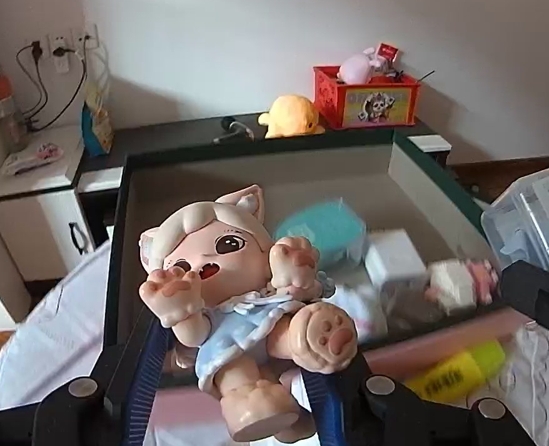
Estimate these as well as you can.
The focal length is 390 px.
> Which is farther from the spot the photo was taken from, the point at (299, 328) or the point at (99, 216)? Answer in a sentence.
Depth comparison of the point at (299, 328) and the point at (99, 216): the farther is the point at (99, 216).
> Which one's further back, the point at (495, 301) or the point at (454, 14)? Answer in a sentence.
Given the point at (495, 301) and the point at (454, 14), the farther one from the lens is the point at (454, 14).
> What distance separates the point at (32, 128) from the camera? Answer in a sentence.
Looking through the camera, the point at (32, 128) is about 1.12 m away.
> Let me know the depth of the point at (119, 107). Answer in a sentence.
Relative to the camera, the point at (119, 107) sits at a depth of 1.21 m.
